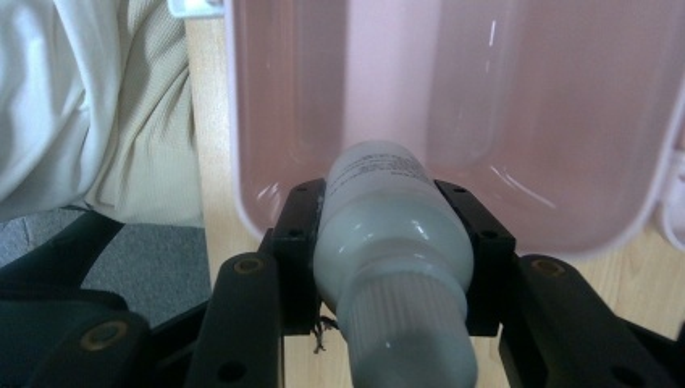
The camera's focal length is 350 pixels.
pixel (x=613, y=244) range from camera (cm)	14
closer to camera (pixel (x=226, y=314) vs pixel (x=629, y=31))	pixel (x=226, y=314)
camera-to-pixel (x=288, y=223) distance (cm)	8
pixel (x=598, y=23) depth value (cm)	17
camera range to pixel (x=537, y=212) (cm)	19
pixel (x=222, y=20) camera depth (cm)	23
